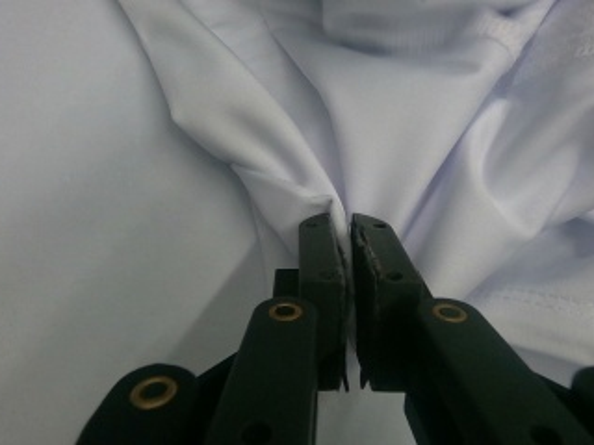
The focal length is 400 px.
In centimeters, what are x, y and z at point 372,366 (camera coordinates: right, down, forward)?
(1.4, 2.7, 7.7)

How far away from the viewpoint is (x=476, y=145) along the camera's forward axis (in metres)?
0.12

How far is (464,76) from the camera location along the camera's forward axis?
0.12 m

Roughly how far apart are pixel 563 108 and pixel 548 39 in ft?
0.12

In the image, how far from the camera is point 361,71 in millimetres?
120

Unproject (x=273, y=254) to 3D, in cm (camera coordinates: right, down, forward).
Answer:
(-0.6, 0.8, 10.2)

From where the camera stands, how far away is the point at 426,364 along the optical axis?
0.06m

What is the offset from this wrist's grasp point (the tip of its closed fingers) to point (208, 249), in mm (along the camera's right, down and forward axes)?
(-38, 0, 4)

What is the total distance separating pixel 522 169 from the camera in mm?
119

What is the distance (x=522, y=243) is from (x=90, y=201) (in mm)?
124

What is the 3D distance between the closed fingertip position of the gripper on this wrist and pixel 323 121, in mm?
38

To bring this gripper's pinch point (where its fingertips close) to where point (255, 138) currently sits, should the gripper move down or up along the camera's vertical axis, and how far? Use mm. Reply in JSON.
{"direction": "up", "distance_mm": 30}

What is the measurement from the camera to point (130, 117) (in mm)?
129

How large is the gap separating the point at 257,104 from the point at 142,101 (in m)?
0.05

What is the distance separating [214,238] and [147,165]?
3.1 cm

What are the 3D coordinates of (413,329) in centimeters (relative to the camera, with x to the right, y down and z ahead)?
(2.0, 1.9, 6.9)

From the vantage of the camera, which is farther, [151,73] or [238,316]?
[151,73]

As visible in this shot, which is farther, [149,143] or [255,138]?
[149,143]

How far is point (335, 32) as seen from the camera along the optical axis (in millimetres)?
129

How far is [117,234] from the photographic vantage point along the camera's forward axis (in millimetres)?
116

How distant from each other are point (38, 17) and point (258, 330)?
14.0 centimetres

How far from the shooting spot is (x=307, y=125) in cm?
11.7

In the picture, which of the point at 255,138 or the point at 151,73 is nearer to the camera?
the point at 255,138

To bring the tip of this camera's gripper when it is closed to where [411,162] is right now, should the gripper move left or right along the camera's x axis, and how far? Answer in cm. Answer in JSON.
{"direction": "right", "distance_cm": 1.9}

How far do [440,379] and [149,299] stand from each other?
8.1 cm
